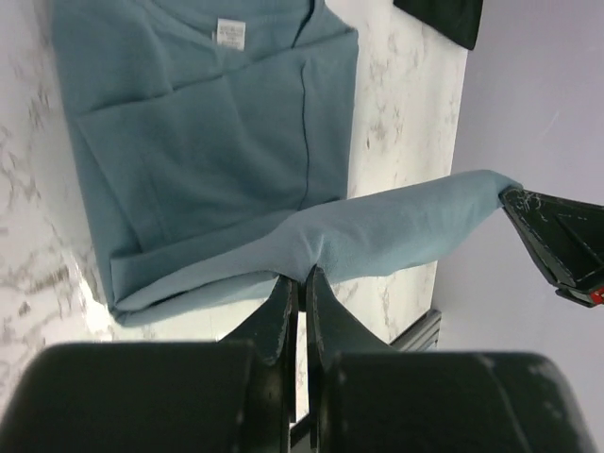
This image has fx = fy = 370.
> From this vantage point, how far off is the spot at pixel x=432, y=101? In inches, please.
About 21.9 inches.
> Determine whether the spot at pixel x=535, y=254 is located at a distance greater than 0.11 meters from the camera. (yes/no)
Yes.
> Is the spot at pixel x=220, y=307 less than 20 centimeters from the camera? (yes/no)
No.
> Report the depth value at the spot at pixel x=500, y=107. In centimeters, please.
It's about 65.0 centimeters away.
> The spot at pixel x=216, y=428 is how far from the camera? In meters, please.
Estimated at 0.030 meters.
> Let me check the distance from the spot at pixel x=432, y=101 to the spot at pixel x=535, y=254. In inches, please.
About 13.6 inches.
